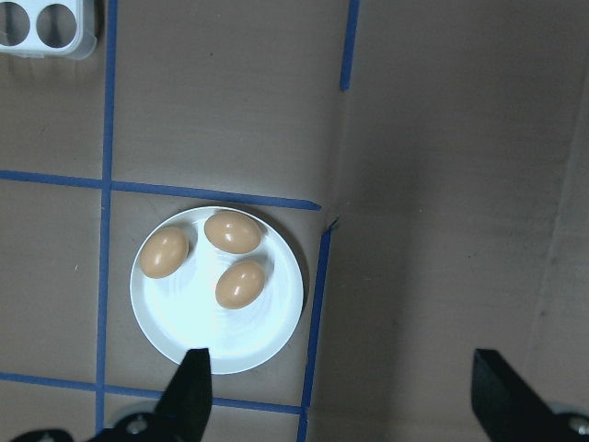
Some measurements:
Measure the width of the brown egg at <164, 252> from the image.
5.5 cm.
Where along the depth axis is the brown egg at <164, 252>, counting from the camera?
42.3 cm.
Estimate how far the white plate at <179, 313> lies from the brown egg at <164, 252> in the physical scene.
8.2 cm.
